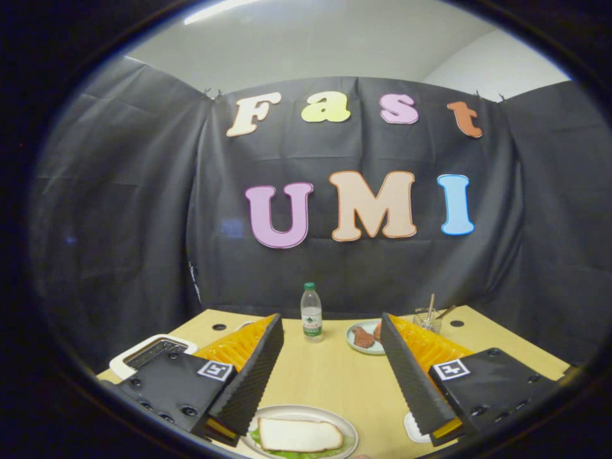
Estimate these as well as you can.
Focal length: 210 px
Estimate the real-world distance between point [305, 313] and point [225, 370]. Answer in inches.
22.2 inches

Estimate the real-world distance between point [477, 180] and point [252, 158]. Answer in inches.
43.2 inches

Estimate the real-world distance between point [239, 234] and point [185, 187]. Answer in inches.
15.9 inches

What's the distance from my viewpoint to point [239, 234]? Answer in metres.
0.926 metres

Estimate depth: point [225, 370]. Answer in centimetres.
6.2 centimetres

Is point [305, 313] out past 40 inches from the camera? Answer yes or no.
no

